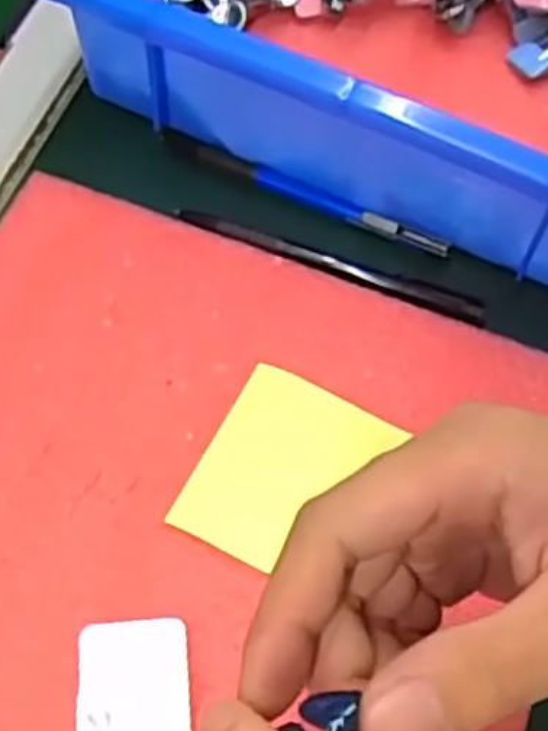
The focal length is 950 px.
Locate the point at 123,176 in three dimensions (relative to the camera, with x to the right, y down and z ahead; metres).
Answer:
(-0.066, -0.084, 0.434)

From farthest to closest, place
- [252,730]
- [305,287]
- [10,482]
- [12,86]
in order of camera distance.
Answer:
1. [12,86]
2. [305,287]
3. [10,482]
4. [252,730]

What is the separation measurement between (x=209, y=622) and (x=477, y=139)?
203mm

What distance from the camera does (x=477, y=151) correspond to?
14.00 inches

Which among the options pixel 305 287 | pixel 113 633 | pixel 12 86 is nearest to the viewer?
pixel 113 633

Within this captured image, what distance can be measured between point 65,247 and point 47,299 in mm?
26

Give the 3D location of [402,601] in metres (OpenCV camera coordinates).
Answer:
(0.035, 0.065, 0.254)

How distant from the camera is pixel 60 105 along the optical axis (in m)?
0.46

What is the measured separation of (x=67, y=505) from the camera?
352 millimetres

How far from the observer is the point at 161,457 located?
1.193ft

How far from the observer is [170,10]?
0.38 m

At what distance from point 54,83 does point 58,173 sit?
0.05 m

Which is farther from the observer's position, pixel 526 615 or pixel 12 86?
pixel 12 86

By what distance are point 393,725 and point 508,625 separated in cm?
3.3

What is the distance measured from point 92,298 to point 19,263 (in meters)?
0.03

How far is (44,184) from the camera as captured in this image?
42.4cm

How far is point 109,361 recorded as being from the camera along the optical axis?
1.255ft

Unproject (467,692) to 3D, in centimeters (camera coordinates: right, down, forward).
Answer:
(4.1, 6.9, 19.5)

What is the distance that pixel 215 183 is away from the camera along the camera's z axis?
1.426 ft

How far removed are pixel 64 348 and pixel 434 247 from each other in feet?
0.54

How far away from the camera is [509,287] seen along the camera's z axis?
414mm

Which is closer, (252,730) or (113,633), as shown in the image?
(252,730)

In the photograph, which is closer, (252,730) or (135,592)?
(252,730)
